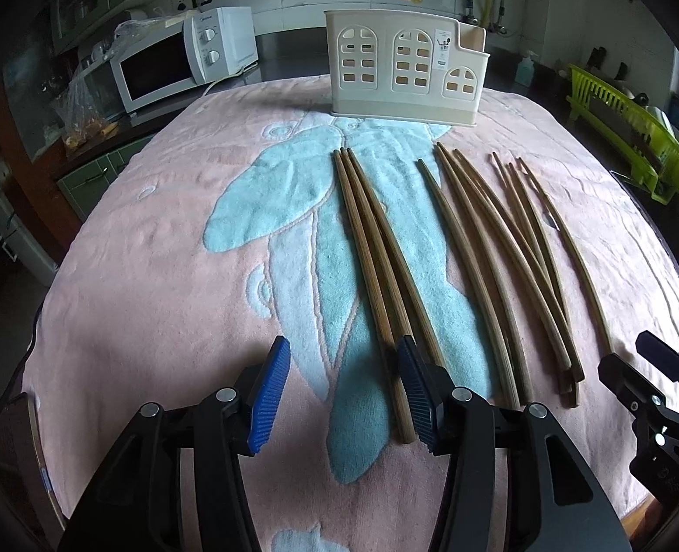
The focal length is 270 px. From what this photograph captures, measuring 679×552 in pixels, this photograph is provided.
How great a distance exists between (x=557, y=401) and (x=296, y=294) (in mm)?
168

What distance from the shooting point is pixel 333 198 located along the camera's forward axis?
7.93 inches

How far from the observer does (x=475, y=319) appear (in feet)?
0.46

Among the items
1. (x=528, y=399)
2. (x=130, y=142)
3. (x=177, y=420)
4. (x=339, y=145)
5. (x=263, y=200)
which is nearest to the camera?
(x=177, y=420)

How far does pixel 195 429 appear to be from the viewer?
0.184 feet

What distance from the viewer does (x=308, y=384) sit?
4.90 inches

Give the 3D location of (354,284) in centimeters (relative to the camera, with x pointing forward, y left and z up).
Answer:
(15.7, -0.9, -0.5)

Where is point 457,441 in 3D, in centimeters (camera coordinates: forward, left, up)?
(6.0, -3.2, -4.6)

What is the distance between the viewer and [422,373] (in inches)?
3.47

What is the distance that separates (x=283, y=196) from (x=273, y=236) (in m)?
0.04

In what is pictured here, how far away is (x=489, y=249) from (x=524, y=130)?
309 mm

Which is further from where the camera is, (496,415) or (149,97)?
(149,97)

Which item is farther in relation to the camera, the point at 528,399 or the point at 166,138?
the point at 166,138

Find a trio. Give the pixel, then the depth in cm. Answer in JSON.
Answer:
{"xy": [370, 271], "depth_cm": 15.7}

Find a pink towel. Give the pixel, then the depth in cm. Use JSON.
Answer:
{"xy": [136, 263], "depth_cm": 17.2}

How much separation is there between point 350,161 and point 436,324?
162 millimetres

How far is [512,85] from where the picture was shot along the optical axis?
23.46 inches

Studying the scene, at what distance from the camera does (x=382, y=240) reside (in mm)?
172

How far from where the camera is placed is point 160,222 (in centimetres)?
19.8
